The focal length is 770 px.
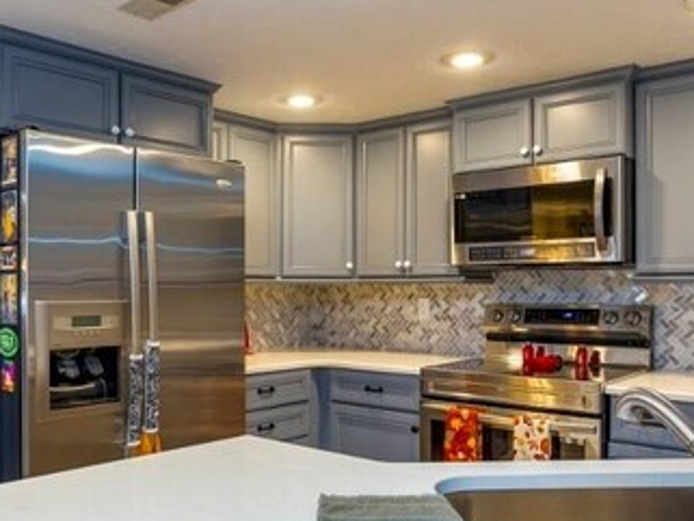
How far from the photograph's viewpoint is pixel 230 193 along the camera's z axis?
322 centimetres

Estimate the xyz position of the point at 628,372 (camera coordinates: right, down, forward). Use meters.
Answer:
(1.23, 0.50, 3.44)

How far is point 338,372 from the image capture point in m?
3.94

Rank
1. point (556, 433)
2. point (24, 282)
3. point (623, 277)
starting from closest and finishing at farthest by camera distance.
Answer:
point (24, 282), point (556, 433), point (623, 277)

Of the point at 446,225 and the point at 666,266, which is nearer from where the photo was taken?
the point at 666,266

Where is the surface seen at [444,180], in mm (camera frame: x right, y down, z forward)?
(495, -407, 4003)

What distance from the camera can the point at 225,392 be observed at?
3.16 meters

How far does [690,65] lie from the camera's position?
10.7 ft

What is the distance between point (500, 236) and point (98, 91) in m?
1.89

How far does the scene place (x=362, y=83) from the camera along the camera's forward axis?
354 centimetres

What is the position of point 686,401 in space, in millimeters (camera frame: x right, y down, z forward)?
(1228, 514, 2841)

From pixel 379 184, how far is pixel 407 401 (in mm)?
1242

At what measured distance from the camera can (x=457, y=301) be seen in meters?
4.29

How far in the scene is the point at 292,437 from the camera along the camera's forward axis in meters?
3.83

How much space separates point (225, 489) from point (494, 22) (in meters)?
2.03

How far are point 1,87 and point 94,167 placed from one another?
17.8 inches

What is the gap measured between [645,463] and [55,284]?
1918 millimetres

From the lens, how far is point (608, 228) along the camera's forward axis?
10.8 feet

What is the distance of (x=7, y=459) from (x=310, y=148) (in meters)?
2.40

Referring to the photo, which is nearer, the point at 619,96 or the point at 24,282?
the point at 24,282

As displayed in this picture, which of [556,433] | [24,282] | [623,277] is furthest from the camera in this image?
[623,277]

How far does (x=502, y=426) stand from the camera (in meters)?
3.29

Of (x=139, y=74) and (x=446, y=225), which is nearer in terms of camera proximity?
(x=139, y=74)
